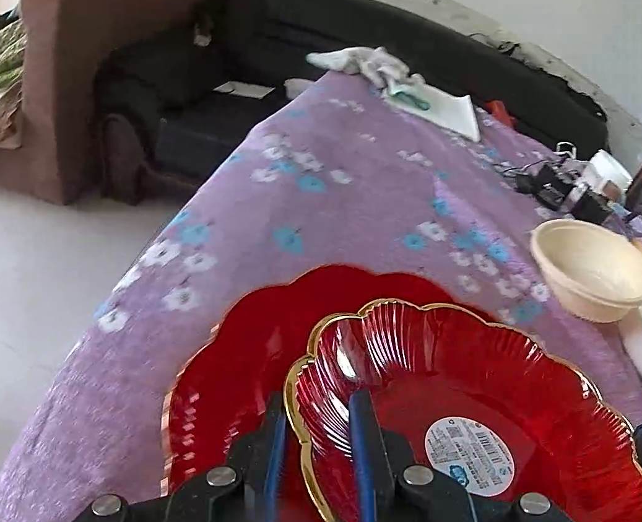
Question: Does the camera see the surface at <108, 301> from a shorter distance than the surface at <580, 449>?
Answer: No.

Question: Does the camera see the surface at <229, 475> from a shorter distance than the surface at <249, 256>?
Answer: Yes.

Question: Does the camera see the surface at <510, 510> from a shorter distance than the surface at <137, 486>?
Answer: Yes.

Question: If you measured straight from the surface at <158, 464> to the surface at <249, 256> with a ruler, what would you get, in centimeters? A rough figure will do. Digits only.
Answer: 14

Question: Is the surface at <158, 464> less than 34 cm from the camera?
Answer: Yes.

Question: How much is the distance from the surface at <580, 449> to the surface at <510, 510>, in centimeters? A rough figure will do. Digits only.
Answer: 12

